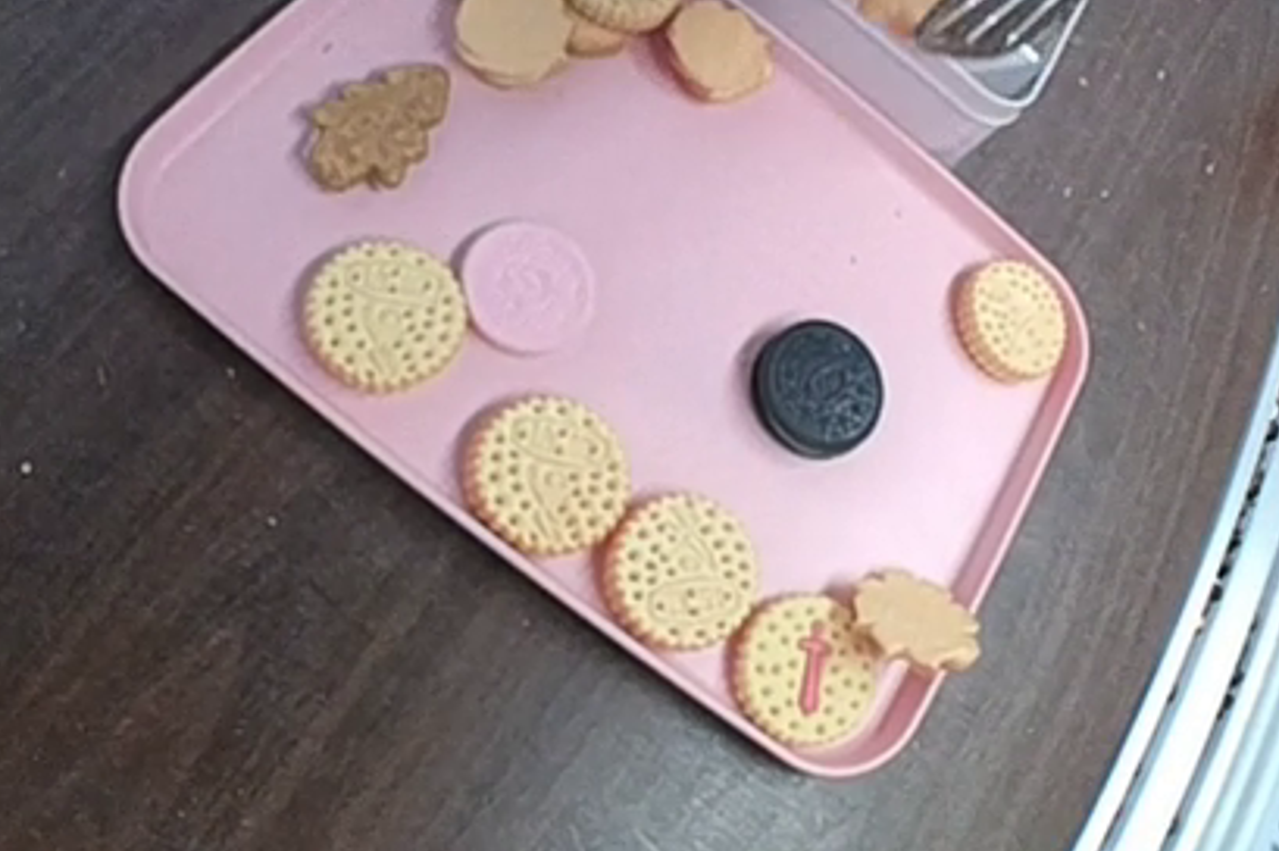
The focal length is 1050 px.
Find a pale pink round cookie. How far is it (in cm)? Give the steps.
Location: (530, 280)
Opposite edges: (464, 287), (592, 287)
Size in pixels = 592 - 464 = 128 px
Real size ≈ 4.1 cm
Distance from the camera = focal length * real size / size in pixels = 1050 * 4.1 / 128 = 33.6 cm
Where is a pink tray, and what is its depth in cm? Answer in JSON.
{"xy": [730, 220], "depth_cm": 36.3}
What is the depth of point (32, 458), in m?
0.265
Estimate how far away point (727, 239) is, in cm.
36.1
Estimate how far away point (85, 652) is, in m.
0.256
